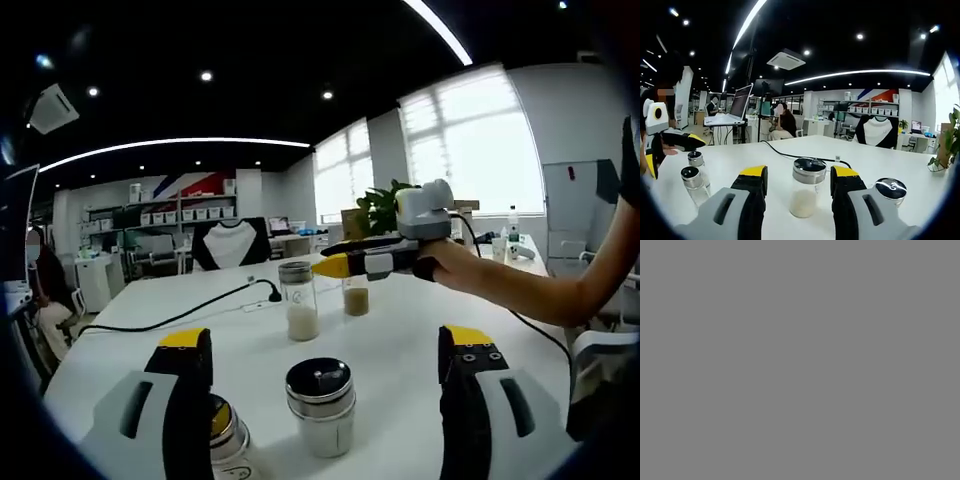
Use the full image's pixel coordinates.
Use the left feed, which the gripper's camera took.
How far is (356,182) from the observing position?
344.2cm

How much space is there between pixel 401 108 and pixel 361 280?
3.012 metres

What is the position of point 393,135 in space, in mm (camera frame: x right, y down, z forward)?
(950, -1458, 2634)

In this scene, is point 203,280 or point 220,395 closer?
point 220,395

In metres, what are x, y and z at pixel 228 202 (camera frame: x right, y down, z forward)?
(-2.381, -0.861, 4.660)

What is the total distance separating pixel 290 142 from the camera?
3707 millimetres

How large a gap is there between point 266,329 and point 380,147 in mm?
3078

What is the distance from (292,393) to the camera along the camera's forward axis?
0.321 ft

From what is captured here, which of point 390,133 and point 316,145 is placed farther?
point 316,145

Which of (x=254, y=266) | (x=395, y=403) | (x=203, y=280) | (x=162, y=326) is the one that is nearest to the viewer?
(x=395, y=403)

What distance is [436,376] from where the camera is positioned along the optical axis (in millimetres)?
180

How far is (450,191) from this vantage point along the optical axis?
0.739ft

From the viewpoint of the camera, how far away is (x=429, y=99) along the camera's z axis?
207.7 cm

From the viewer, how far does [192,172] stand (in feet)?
14.063

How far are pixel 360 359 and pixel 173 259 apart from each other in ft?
14.203

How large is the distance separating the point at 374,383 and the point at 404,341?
4.01 inches

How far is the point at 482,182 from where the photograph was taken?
1778 mm

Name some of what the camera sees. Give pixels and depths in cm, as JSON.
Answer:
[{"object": "steel-capped shaker", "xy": [320, 404], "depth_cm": 9.2}, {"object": "white table", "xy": [400, 350], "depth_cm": 25.1}]
